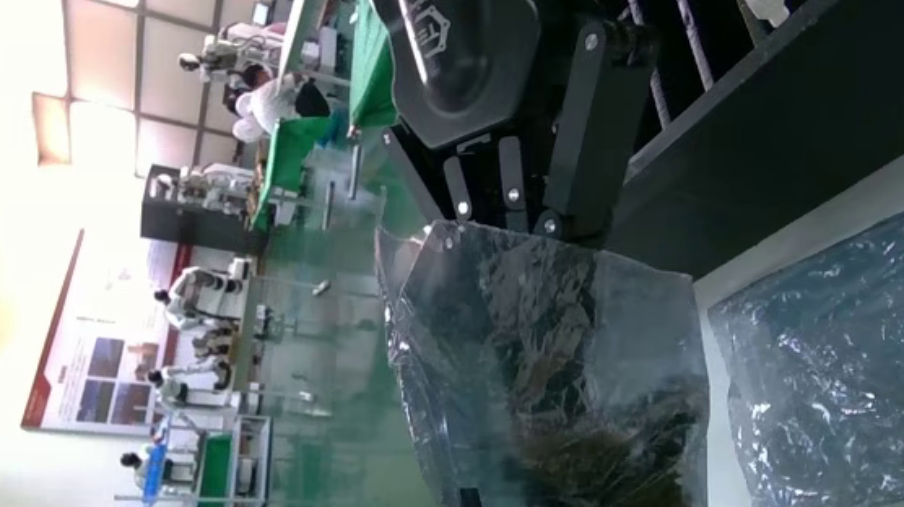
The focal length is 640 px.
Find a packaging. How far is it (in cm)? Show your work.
Position in the image: (839, 345)
Endpoints: (833, 248), (884, 504)
Apparent size = √((884 - 833)² + (504 - 248)²) = 261 px
Actual size ≈ 16.1 cm
Distance from the camera = focal length × actual size / apparent size = 640 × 16.1 / 261 = 39.5 cm
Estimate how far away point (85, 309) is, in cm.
718.3
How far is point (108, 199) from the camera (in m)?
7.79
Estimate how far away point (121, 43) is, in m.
6.81
